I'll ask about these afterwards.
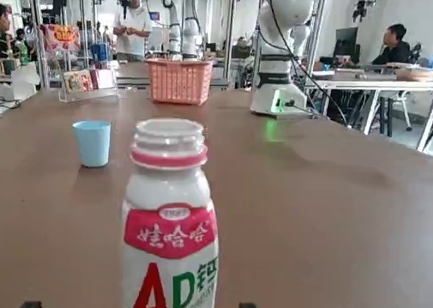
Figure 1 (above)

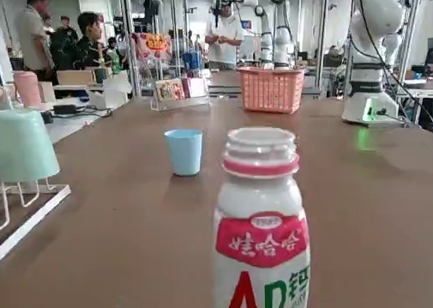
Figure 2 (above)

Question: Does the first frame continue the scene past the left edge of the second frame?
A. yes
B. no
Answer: B

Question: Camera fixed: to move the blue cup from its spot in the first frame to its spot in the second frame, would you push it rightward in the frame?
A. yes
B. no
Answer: A

